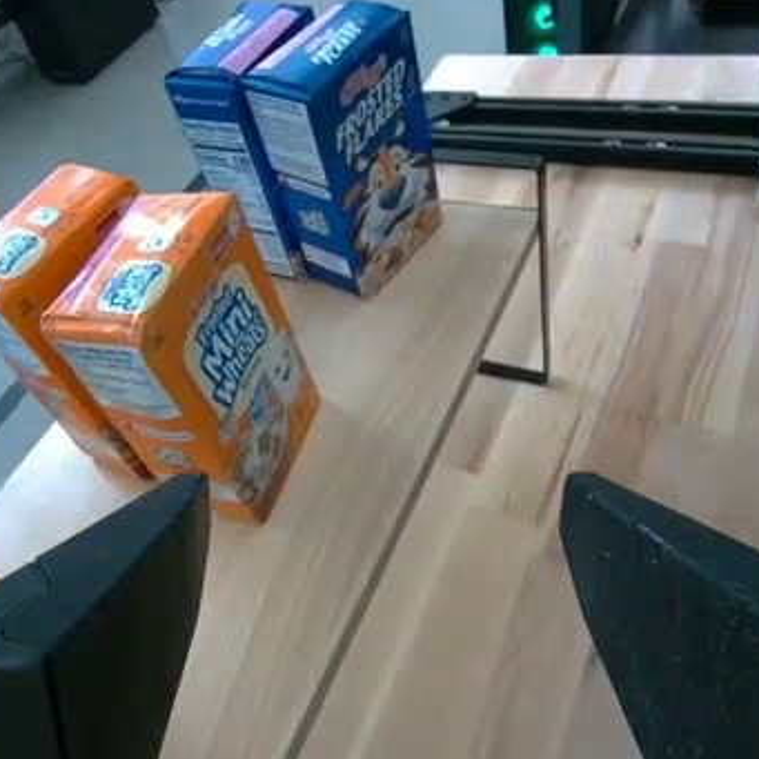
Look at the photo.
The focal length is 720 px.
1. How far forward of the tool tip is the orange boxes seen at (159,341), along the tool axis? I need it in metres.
0.126 meters from the fingertips.
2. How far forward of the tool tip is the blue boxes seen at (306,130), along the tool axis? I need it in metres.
0.228 meters from the fingertips.
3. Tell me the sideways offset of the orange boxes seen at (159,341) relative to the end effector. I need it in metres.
Probably 0.065 meters left.
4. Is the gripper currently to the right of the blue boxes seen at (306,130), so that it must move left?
yes
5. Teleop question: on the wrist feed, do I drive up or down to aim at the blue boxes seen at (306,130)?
Up, as the camera sees it.
